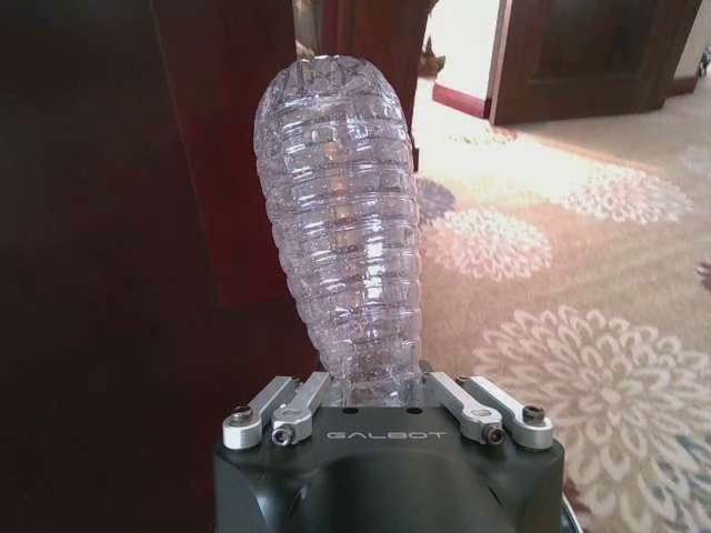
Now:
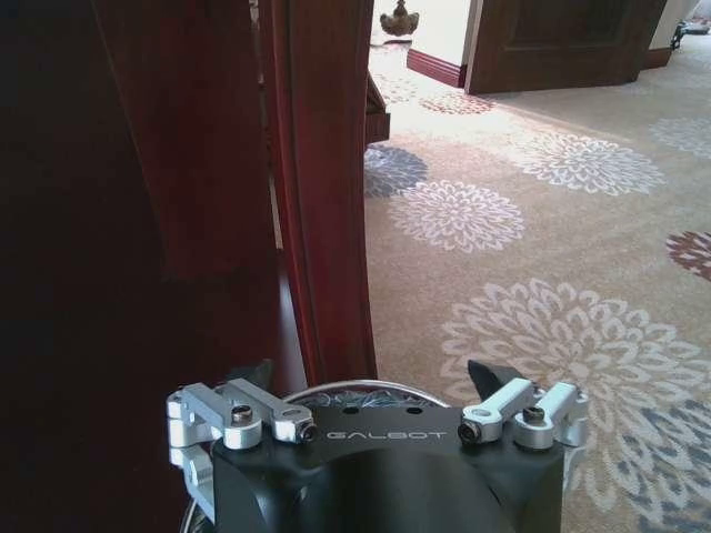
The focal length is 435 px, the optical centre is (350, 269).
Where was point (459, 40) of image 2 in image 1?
[484, 75]
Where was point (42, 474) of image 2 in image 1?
[111, 483]
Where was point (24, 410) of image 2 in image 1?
[92, 424]
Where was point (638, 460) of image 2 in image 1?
[673, 486]
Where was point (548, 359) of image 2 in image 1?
[579, 384]
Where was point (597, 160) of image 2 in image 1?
[623, 188]
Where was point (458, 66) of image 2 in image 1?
[483, 99]
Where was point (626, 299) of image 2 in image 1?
[656, 326]
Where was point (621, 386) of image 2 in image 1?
[654, 413]
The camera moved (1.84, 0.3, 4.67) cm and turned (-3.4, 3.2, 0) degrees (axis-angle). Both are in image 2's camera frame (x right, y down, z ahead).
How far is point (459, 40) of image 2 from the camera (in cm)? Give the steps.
Match in image 1: (484, 75)
Lens distortion: small
Without the rotation = (484, 75) rotated by (3.4, -3.2, 0) degrees = (461, 47)
Parallax in y = 47 - 40 = 7 px, too small to triangulate
Estimated depth ≈ 179.4 cm
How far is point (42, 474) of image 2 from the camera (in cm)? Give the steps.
Match in image 1: (111, 483)
Lens distortion: small
Without the rotation = (111, 483) rotated by (3.4, -3.2, 0) degrees = (85, 458)
Parallax in x = 85 - 42 = 43 px
Pixels from centre = 85 - 350 = -265 px
Depth = (focal length × move right - pixels from centre × move ahead) / parallax = (435 × 1.84 - (-265) × 4.67) / 43 = (800.4 - (-1237.55)) / 43 = 2037.95 / 43 = 47.4 cm
